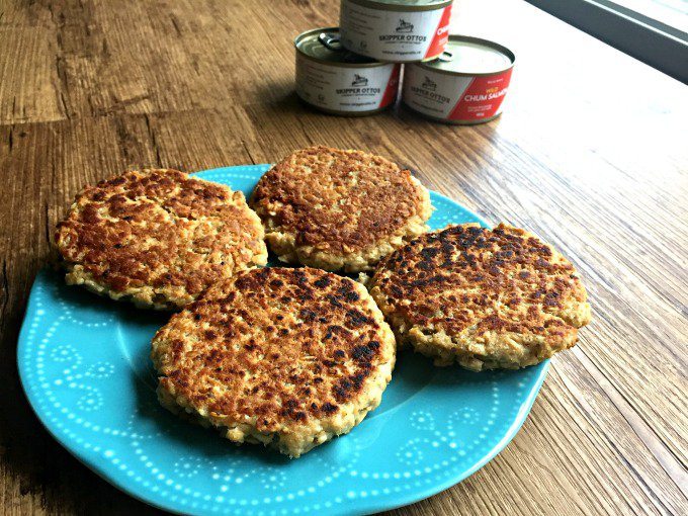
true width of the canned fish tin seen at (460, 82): 3.4in
